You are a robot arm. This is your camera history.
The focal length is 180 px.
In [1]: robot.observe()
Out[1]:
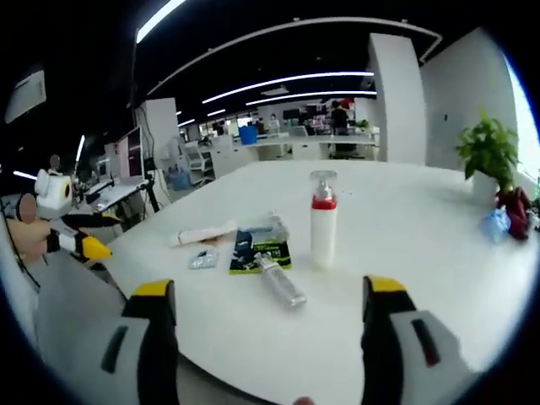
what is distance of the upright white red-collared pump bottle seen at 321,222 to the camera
Approximately 25 centimeters.
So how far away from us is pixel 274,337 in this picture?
I'd estimate 18 centimeters.
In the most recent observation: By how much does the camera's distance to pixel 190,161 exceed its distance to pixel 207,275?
315 centimeters.
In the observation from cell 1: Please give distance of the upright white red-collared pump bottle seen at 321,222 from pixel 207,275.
About 23 centimeters apart.
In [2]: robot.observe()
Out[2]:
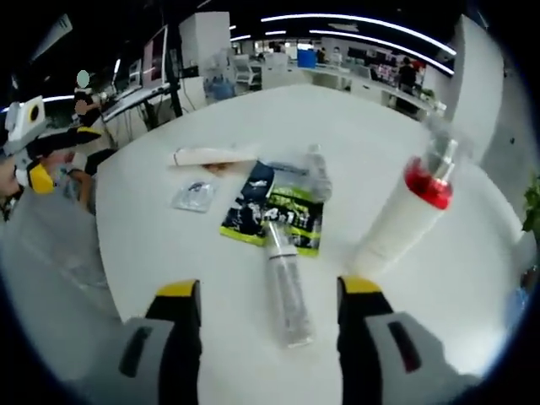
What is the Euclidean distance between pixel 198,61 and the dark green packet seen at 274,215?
About 470 centimeters, straight-line.
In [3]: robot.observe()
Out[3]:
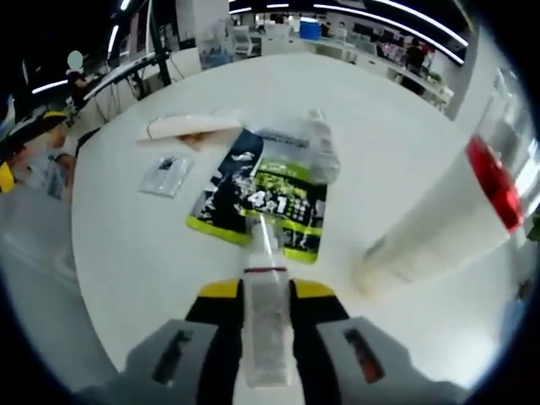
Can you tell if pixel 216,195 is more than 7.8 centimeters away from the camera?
yes
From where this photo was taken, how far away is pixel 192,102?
It's about 30 centimeters away.
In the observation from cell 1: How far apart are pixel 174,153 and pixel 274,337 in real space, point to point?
That's roughly 433 centimeters.
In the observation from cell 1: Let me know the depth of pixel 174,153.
Depth: 365 centimeters.
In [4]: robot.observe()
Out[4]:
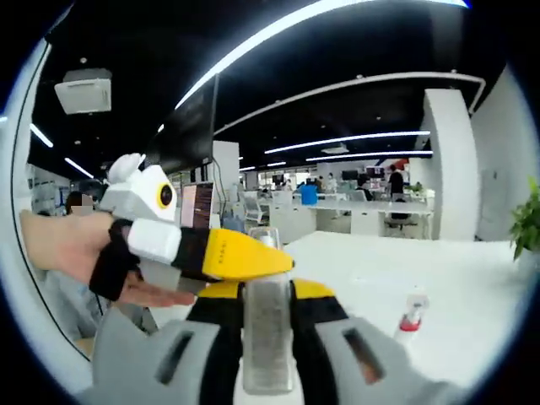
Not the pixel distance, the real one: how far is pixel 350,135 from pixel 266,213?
It comes to 320 centimeters.
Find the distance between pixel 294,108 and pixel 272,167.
About 264 centimeters, straight-line.
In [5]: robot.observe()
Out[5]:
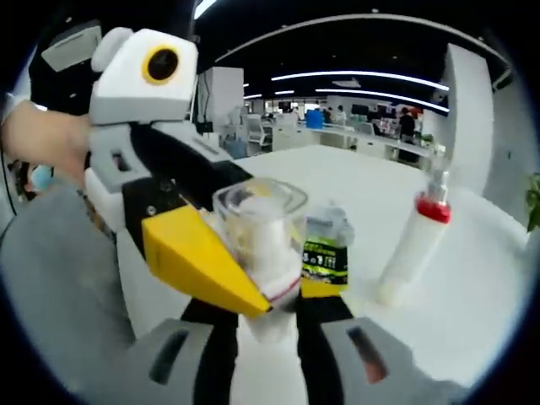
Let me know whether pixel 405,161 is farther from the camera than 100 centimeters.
yes
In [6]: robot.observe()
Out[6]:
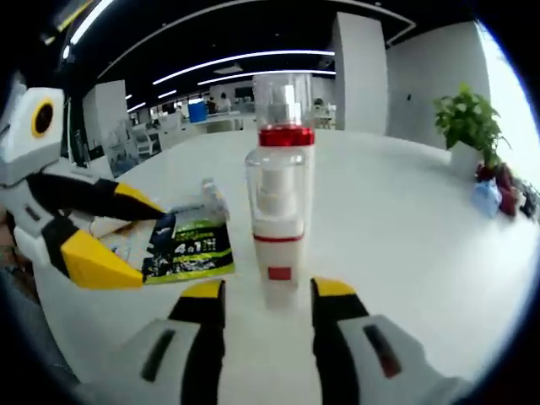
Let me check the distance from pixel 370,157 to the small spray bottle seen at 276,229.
About 51 centimeters, straight-line.
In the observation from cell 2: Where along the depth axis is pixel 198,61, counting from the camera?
300 centimeters or so.
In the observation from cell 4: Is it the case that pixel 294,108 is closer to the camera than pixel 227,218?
yes
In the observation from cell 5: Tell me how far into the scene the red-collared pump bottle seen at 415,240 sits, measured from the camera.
Maybe 11 centimeters.
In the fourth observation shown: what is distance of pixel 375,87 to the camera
Estimated at 209 centimeters.
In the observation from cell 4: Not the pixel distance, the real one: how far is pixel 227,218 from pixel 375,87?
Approximately 403 centimeters.
